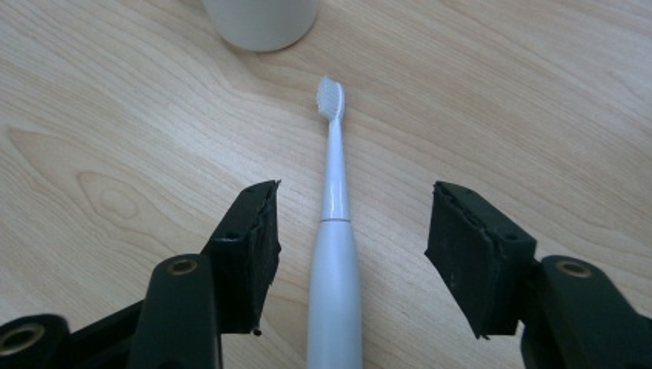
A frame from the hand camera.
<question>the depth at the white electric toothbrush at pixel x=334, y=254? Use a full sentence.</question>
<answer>From the viewpoint of this photo, the white electric toothbrush at pixel x=334, y=254 is 15.4 cm away.</answer>
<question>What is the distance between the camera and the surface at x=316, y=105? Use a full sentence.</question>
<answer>The camera sees the surface at x=316, y=105 at a depth of 20.1 cm.</answer>
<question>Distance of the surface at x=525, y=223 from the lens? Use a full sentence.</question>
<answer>Judging by eye, the surface at x=525, y=223 is 17.8 cm from the camera.</answer>
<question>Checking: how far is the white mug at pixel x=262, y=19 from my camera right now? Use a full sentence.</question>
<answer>The z-distance from the camera to the white mug at pixel x=262, y=19 is 18.7 cm.</answer>
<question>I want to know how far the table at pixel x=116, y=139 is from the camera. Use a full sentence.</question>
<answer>Relative to the camera, the table at pixel x=116, y=139 sits at a depth of 19.7 cm.</answer>
